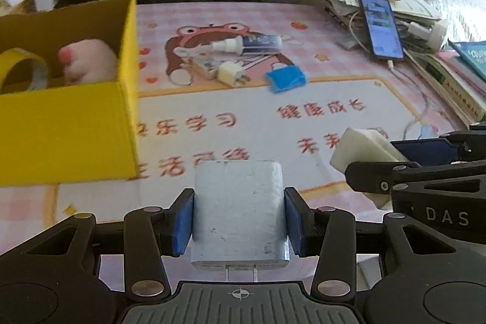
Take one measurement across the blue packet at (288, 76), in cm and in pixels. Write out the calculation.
Actual size ≈ 5.5 cm
Opposite edges: (269, 83), (303, 72)
Size in pixels = √((303 − 269)² + (83 − 72)²) = 36 px
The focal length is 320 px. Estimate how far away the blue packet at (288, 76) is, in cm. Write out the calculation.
Distance from the camera = focal length × actual size / size in pixels = 320 × 5.5 / 36 = 48.9 cm
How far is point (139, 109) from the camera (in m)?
0.395
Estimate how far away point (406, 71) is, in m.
0.559
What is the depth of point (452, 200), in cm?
9.5
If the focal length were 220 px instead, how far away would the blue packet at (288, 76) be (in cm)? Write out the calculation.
Distance from the camera = focal length × actual size / size in pixels = 220 × 5.5 / 36 = 33.6 cm
